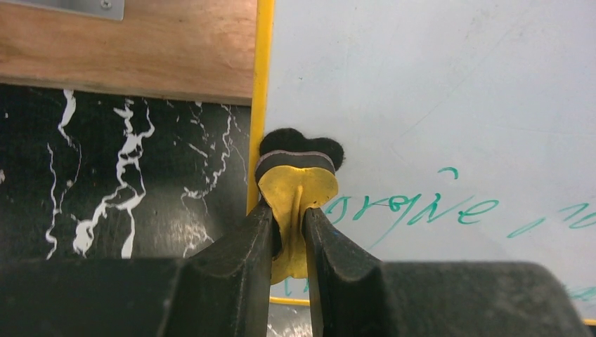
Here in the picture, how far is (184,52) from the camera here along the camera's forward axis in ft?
0.839

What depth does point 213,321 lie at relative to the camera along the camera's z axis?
0.045 metres

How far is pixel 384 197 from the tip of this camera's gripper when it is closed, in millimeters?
53

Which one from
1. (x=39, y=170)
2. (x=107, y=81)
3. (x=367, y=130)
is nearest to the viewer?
(x=367, y=130)

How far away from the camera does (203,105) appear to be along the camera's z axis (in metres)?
0.259

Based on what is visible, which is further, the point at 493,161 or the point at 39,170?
the point at 39,170

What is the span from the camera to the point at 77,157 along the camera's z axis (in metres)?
0.212

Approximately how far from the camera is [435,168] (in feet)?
0.505

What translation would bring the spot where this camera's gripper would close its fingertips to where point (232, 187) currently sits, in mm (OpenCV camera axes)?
(-46, -5, 94)

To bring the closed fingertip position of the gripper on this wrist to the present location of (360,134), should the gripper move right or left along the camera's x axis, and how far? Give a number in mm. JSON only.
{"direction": "right", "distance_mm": 33}

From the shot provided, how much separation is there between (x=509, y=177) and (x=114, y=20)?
0.300 m

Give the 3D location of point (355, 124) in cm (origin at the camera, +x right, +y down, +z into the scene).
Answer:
(2.8, -2.1, 13.7)

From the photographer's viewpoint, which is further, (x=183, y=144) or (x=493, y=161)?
(x=183, y=144)

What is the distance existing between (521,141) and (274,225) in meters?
0.127

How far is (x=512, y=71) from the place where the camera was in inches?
5.01

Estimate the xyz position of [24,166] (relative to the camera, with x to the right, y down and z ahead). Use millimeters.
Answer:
(-178, -3, 199)

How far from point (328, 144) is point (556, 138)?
11.3 centimetres

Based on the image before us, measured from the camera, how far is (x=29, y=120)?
0.209 m

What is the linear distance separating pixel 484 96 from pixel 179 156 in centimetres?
20.3

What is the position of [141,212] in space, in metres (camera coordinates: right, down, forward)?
(-0.107, 0.029, 0.215)

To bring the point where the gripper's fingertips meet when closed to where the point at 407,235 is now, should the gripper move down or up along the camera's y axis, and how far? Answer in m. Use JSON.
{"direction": "down", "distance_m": 0.020}

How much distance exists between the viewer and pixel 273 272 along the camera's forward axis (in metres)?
0.142

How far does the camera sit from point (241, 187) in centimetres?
24.7

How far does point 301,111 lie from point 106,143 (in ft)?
0.552

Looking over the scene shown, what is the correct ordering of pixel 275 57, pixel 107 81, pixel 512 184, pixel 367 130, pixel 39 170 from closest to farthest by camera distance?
pixel 275 57 → pixel 367 130 → pixel 512 184 → pixel 39 170 → pixel 107 81

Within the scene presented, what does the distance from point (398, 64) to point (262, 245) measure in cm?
8.9

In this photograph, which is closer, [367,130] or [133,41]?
[367,130]
